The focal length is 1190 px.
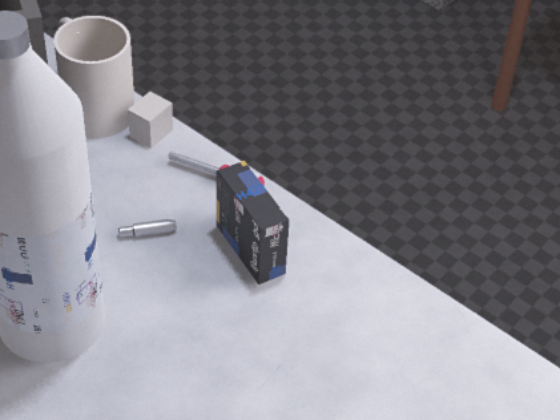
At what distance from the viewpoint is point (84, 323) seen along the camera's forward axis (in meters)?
0.97

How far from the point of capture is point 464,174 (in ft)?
6.82

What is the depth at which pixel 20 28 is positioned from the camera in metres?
0.78

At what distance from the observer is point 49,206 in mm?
852

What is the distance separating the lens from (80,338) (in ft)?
3.19

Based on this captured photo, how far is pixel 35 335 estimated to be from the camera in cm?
95.4

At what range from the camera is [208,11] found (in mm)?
2358
